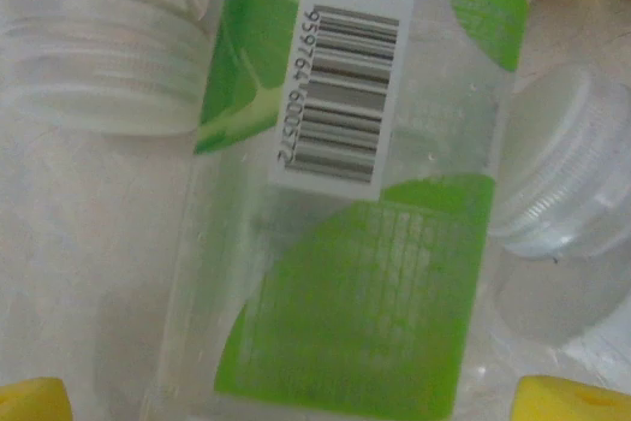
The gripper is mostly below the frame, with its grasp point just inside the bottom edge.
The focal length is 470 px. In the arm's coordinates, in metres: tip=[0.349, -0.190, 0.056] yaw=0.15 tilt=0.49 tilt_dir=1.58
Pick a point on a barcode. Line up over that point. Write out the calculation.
Barcode: pixel (340, 94)
Where the gripper would land: (290, 402)
Offset right in the picture ≈ 0.006 m
Offset up in the picture ≈ 0.054 m
Picture right, in the arm's axes = (cos(yaw), sin(yaw)) = (cos(0.15), sin(0.15)) = (0.989, 0.149)
Picture up, in the arm's axes = (-sin(yaw), cos(yaw)) = (-0.149, 0.989)
Move = offset right × picture right + offset up × picture up = 0.006 × (0.989, 0.149) + 0.054 × (-0.149, 0.989) = (-0.002, 0.054) m
New position = tip + move = (0.349, -0.190) + (-0.002, 0.054) = (0.347, -0.136) m
Length of the move = √((-0.002)² + 0.054²) = 0.054 m
Already lined up (within 0.02 m)? 0.054 ≥ 0.02, so no
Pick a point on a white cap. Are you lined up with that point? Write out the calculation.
White cap: pixel (107, 54)
Where the gripper would land: (290, 402)
Offset right in the picture ≈ -0.032 m
Offset up in the picture ≈ 0.064 m
Picture right, in the arm's axes = (cos(yaw), sin(yaw)) = (cos(0.15), sin(0.15)) = (0.989, 0.149)
Picture up, in the arm's axes = (-sin(yaw), cos(yaw)) = (-0.149, 0.989)
Move = offset right × picture right + offset up × picture up = -0.032 × (0.989, 0.149) + 0.064 × (-0.149, 0.989) = (-0.041, 0.059) m
New position = tip + move = (0.349, -0.190) + (-0.041, 0.059) = (0.308, -0.131) m
Length of the move = √((-0.041)² + 0.059²) = 0.072 m
Lined up (within 0.02 m)? 0.072 ≥ 0.02, so no
